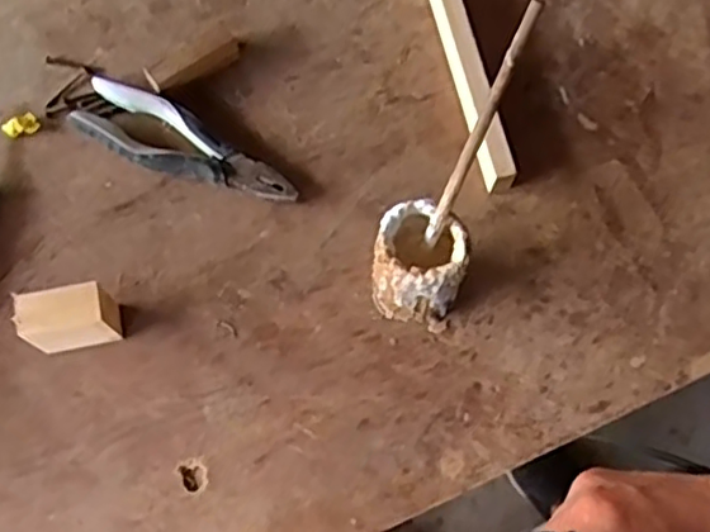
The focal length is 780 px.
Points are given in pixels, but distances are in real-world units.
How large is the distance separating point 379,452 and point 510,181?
24.1 centimetres

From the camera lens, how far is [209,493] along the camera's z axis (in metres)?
0.564

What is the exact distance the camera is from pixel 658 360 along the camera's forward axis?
0.600 metres

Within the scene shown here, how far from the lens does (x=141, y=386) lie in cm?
58.6

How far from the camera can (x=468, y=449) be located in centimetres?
57.6

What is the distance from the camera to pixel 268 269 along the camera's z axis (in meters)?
0.625

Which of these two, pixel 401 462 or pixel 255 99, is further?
pixel 255 99

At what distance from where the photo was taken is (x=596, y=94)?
0.667 metres

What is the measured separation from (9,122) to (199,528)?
1.202 ft

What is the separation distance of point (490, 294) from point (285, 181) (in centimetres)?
18.8

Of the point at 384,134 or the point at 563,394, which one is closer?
the point at 563,394

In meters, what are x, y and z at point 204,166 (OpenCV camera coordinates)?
(-0.122, -0.080, 0.633)

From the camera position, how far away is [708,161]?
2.138 feet

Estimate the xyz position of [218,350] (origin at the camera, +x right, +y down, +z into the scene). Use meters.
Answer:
(-0.107, 0.066, 0.603)

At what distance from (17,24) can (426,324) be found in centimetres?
43.7

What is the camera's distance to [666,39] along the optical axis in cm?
67.6

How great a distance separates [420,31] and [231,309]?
11.51 inches

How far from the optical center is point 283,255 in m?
0.629

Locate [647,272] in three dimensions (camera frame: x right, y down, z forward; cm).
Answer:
(23.4, 0.6, 62.6)

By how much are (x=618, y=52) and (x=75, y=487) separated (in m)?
0.564
